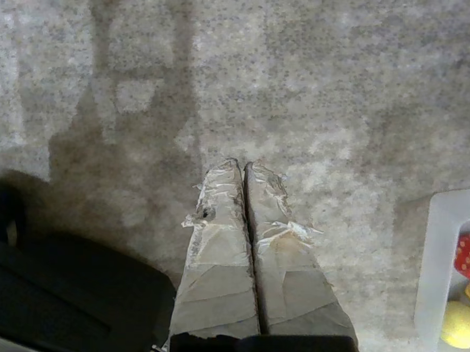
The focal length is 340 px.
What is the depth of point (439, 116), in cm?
39.6
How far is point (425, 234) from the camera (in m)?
0.476
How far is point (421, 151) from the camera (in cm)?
41.7
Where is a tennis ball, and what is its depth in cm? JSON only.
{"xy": [464, 326], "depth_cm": 48.0}
